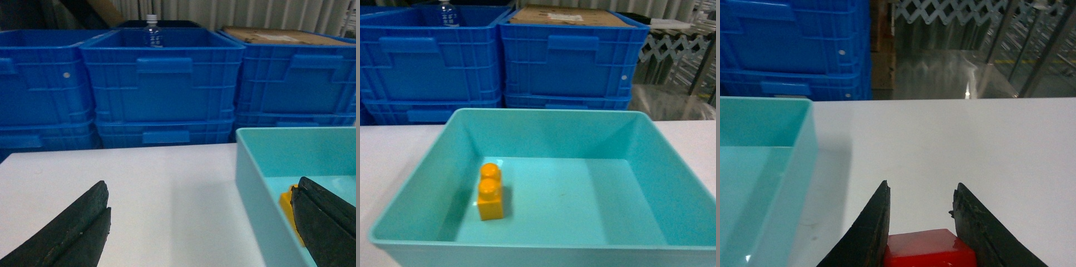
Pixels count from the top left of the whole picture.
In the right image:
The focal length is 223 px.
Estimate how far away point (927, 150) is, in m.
0.425
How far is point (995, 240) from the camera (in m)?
0.067
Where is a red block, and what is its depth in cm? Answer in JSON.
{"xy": [930, 249], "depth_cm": 7.6}
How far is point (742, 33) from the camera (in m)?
0.428
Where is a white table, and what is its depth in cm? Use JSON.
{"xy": [953, 139], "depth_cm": 45.1}
